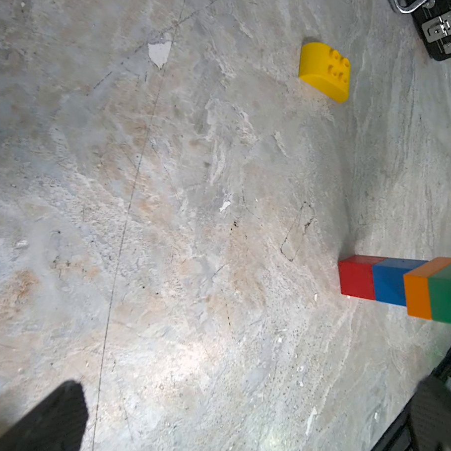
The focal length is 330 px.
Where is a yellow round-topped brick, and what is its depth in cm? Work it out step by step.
Location: (324, 71)
Edge pixels: (300, 53), (349, 84)
Apparent size = sqrt((349 - 300)**2 + (84 - 53)**2) = 58 px
Actual size ~ 5.7 cm
Distance = focal length * actual size / apparent size = 330 * 5.7 / 58 = 32.4 cm
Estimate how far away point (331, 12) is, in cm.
35.5
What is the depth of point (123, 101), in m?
0.218
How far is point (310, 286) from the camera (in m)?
0.317
